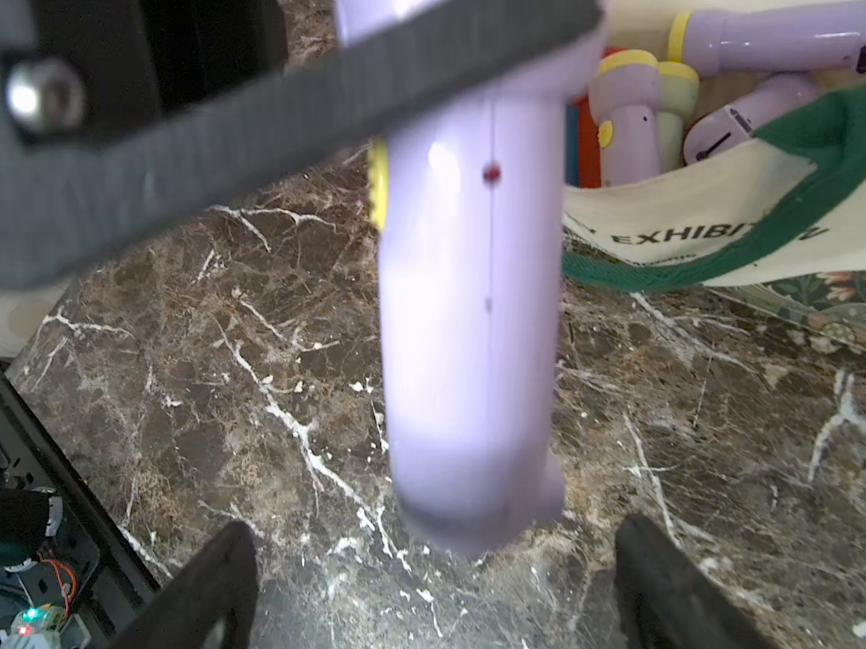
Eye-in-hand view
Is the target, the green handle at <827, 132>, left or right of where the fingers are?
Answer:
right
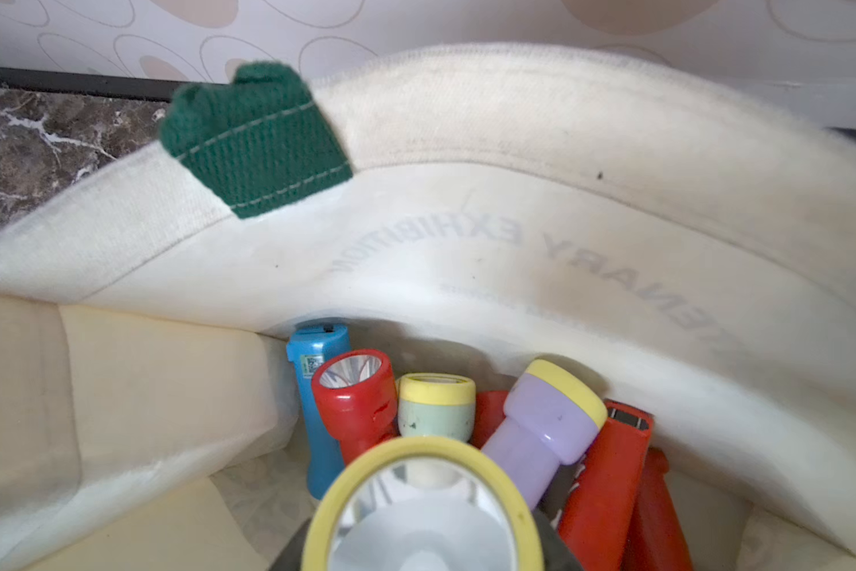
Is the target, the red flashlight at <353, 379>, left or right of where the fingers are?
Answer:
left
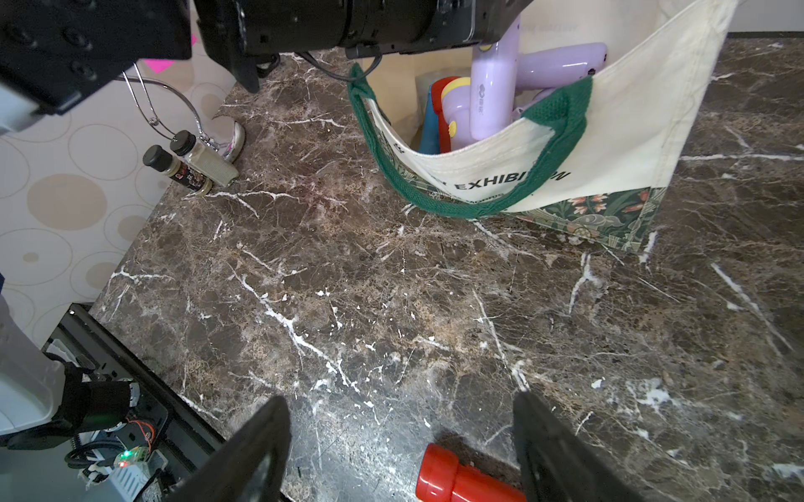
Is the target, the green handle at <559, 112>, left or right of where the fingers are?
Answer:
right
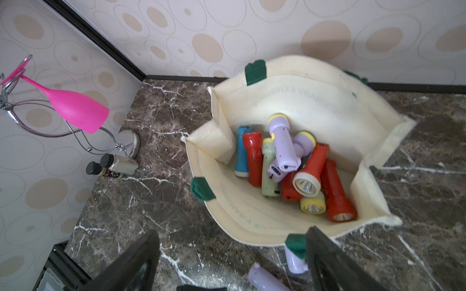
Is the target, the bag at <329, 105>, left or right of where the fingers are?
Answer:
right
